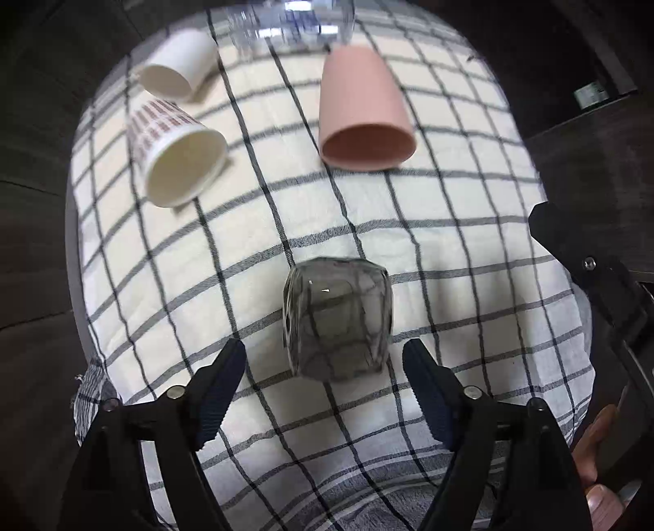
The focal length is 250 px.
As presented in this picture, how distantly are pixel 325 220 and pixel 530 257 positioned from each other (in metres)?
0.253

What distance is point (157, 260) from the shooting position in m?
0.189

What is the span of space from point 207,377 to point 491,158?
325 millimetres

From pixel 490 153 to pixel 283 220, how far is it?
0.248 metres

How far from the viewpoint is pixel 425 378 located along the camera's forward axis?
0.089 metres

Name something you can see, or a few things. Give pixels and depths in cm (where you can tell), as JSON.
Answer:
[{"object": "clear jar", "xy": [290, 20]}, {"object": "checked cloth", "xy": [449, 261], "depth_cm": 21.8}, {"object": "smoky clear glass cup", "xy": [338, 317]}, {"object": "patterned paper cup", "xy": [176, 159], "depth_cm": 14.0}, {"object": "white cup", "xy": [179, 71]}, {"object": "pink cup", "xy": [362, 110], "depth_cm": 13.5}]

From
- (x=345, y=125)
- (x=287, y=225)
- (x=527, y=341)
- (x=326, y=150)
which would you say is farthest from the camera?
(x=527, y=341)

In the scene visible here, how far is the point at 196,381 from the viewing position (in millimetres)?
79

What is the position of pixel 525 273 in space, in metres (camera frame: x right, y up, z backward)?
(0.240, 0.003, -0.228)

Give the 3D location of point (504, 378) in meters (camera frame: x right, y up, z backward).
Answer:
(0.214, -0.121, -0.224)

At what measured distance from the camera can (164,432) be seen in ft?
0.175

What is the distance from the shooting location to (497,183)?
0.726ft

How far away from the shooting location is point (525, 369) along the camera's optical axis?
0.726 feet

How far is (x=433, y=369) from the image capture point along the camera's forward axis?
8.9 cm

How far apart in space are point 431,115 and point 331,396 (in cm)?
30.1

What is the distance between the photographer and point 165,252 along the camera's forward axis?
0.189m

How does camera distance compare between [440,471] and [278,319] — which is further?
[440,471]

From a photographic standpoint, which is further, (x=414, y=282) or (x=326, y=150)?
(x=414, y=282)
